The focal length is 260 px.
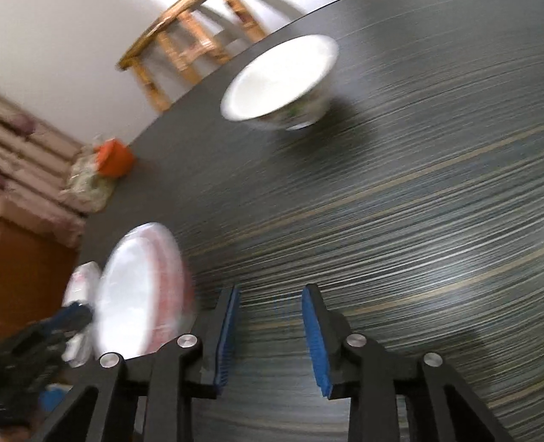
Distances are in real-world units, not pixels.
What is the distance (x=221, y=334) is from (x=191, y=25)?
63.8cm

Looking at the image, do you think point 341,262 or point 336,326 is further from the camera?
point 341,262

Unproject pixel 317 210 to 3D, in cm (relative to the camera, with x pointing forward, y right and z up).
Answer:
(19.3, 3.3, 0.8)

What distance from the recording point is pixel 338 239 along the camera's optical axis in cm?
17.4

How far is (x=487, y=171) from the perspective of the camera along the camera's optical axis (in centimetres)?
12.5

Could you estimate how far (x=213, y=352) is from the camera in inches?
2.85

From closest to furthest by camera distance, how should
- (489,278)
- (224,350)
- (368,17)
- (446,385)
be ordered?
(446,385), (224,350), (489,278), (368,17)

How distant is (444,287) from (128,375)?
153 mm

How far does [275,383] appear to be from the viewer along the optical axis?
155mm

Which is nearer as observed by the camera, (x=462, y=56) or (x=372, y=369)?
(x=372, y=369)

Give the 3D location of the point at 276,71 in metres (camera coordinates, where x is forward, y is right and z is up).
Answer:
(0.236, 0.005, 0.151)

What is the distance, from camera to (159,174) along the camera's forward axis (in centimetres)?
39.0

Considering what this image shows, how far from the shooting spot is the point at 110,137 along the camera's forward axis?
831 millimetres

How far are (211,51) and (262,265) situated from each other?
0.541m

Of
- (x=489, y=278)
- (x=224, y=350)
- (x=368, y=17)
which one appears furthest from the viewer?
(x=368, y=17)

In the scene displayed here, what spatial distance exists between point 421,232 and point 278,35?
40.2 centimetres

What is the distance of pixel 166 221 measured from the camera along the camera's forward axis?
31.5 centimetres

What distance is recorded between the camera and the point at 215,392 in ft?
0.206

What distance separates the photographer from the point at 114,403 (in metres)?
0.047

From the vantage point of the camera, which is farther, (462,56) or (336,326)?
(462,56)

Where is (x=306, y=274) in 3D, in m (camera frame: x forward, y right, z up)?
(0.177, 0.024, -0.037)

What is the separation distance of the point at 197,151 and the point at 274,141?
5.27 inches

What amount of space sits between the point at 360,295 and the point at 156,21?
27.31 inches
